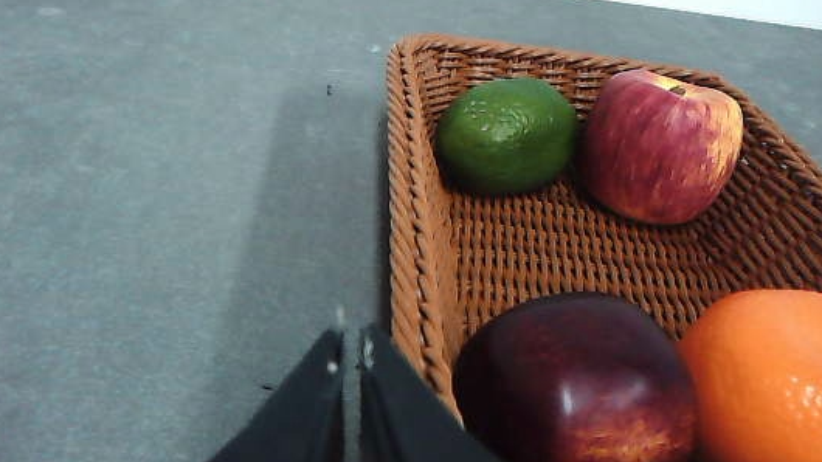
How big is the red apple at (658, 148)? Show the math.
Actual size ≈ 6.8 cm
Endpoints: (640, 218), (677, 81)
Size in pixels = sqrt((677 - 640)^2 + (218 - 81)^2) = 142 px
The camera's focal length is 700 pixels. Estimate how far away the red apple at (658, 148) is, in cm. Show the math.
Distance = focal length * actual size / size in pixels = 700 * 6.8 / 142 = 33.5 cm
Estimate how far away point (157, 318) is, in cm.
28.4
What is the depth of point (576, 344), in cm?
20.0
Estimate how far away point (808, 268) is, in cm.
29.8
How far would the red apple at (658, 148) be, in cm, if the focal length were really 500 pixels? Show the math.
Distance = focal length * actual size / size in pixels = 500 * 6.8 / 142 = 23.9 cm
